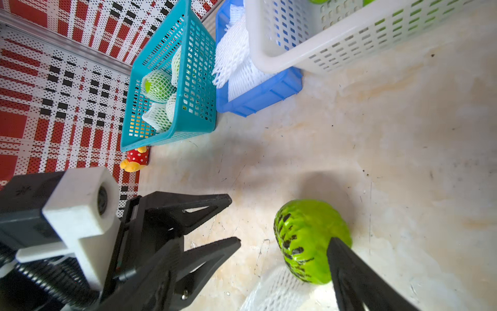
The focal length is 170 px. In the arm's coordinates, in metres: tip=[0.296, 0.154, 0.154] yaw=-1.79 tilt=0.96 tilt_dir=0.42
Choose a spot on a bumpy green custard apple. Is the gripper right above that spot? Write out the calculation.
Bumpy green custard apple: pixel (308, 221)
Spot straight below the gripper: (310, 233)
Error right in the image: about -0.003 m
Error up in the image: about 0.008 m
Image right, in the arm's axes = (cos(yaw), sin(yaw)) = (cos(-1.79), sin(-1.79)) = (-0.217, -0.976)
Image up, in the arm's axes = (-sin(yaw), cos(yaw)) = (0.976, -0.217)
Move = error right * image right + error up * image up = -0.003 * (-0.217, -0.976) + 0.008 * (0.976, -0.217) = (0.008, 0.001) m
New position = tip + move = (0.296, 0.154) + (0.008, 0.001) = (0.304, 0.155) m
Length of the move = sqrt(0.008^2 + 0.001^2) = 0.008 m
Lined up (within 0.02 m)? 0.008 < 0.02, so yes
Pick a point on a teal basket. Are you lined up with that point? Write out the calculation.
Teal basket: pixel (197, 77)
Spot straight below the gripper: (310, 233)
Error right in the image: about -0.200 m
Error up in the image: about 0.240 m
Image right, in the arm's axes = (cos(yaw), sin(yaw)) = (cos(-1.79), sin(-1.79)) = (-0.217, -0.976)
Image up, in the arm's axes = (-sin(yaw), cos(yaw)) = (0.976, -0.217)
Move = error right * image right + error up * image up = -0.200 * (-0.217, -0.976) + 0.240 * (0.976, -0.217) = (0.278, 0.143) m
New position = tip + move = (0.296, 0.154) + (0.278, 0.143) = (0.574, 0.297) m
Length of the move = sqrt(0.278^2 + 0.143^2) = 0.313 m
Lined up (within 0.02 m)? 0.313 >= 0.02, so no
